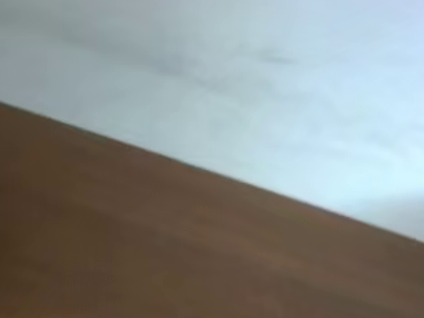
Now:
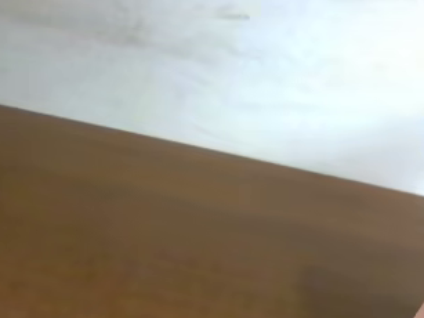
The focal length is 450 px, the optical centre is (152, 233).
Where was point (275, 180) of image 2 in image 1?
[303, 226]
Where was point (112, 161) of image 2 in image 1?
[143, 195]
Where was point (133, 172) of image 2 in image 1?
[162, 210]
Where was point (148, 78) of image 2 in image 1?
[187, 108]
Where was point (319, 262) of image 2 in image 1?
out of view
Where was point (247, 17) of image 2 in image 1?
[295, 63]
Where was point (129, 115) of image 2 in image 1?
[165, 140]
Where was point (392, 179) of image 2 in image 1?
out of view
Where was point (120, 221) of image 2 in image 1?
[144, 275]
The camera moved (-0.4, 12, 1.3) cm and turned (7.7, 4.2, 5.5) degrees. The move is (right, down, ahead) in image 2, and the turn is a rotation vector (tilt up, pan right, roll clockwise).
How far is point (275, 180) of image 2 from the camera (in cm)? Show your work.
Match in image 1: (303, 226)
Lens distortion: small
Without the rotation = (303, 226) rotated by (-7.7, -4.2, -5.5) degrees = (269, 273)
Disparity in y = 273 - 180 = 93 px
Pixels from centre = 273 - 233 = 40 px
Depth = (focal length · move down - pixels from centre · move ahead) / disparity = (450 · 12 - 40 · 1.3) / 93 = (5400 - 52) / 93 = 5348 / 93 = 57.5 cm
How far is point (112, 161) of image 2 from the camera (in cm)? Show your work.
Match in image 1: (143, 195)
Lens distortion: small
Without the rotation = (143, 195) rotated by (-7.7, -4.2, -5.5) degrees = (109, 258)
Disparity in y = 258 - 161 = 97 px
Pixels from centre = 258 - 233 = 25 px
Depth = (focal length · move down - pixels from centre · move ahead) / disparity = (450 · 12 - 25 · 1.3) / 97 = (5400 - 32.5) / 97 = 5367.5 / 97 = 55.3 cm
